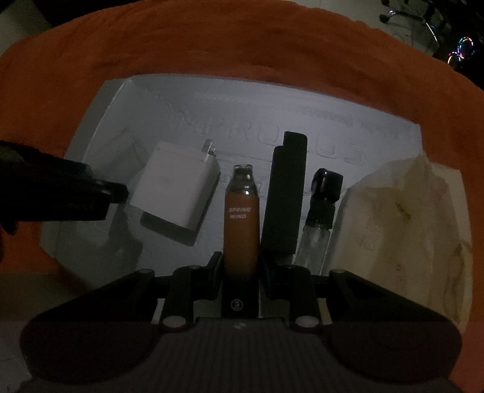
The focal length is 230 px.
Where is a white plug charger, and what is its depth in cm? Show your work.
Location: (178, 193)
Edge pixels: (161, 218), (191, 147)
Size in the image = √((191 − 161)² + (218 − 147)²) = 77 px
Actual size ≈ 5.8 cm
Distance from the camera = focal length × actual size ÷ size in the image = 230 × 5.8 ÷ 77 = 17.3 cm
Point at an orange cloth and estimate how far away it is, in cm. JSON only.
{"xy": [242, 45], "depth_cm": 22.5}
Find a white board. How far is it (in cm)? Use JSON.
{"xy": [272, 106], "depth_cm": 19.7}
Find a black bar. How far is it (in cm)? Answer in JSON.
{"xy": [286, 196], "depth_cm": 15.5}
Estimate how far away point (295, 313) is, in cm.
6.2
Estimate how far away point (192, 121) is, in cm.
20.2
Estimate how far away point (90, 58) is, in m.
0.245
